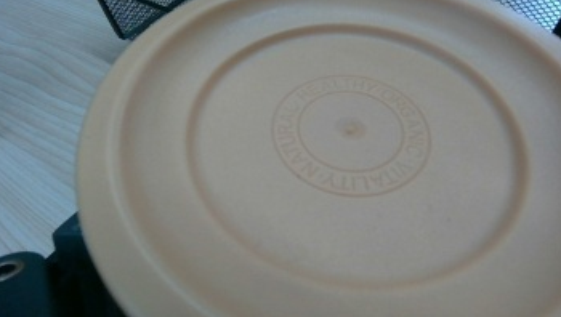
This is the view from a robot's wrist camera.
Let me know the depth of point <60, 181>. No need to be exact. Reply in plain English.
The depth is 23 centimeters.
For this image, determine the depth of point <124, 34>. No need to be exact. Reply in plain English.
That's 29 centimeters.
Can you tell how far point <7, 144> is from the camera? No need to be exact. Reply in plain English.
About 25 centimeters.
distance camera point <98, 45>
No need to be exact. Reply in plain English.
About 31 centimeters from the camera.
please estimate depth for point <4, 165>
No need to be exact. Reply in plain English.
Roughly 24 centimeters.
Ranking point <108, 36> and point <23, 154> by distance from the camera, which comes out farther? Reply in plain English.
It would be point <108, 36>.
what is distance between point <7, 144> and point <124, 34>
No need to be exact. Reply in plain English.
I get 12 centimeters.
